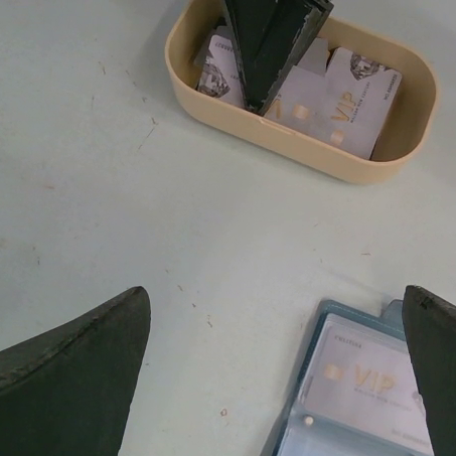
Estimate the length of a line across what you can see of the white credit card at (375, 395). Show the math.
Physical span ≈ 5.5 cm
Edge pixels: (363, 431), (393, 348)
Span in the image = √((393 − 363)² + (431 − 348)²) = 88 px
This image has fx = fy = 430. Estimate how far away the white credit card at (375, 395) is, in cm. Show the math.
Depth = focal length × physical span / span in the image = 430 × 5.5 / 88 = 26.9 cm
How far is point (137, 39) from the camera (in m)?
0.341
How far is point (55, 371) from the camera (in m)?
0.086
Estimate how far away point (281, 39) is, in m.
0.269
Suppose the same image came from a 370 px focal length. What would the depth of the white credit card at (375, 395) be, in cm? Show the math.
Depth = focal length × physical span / span in the image = 370 × 5.5 / 88 = 23.1 cm
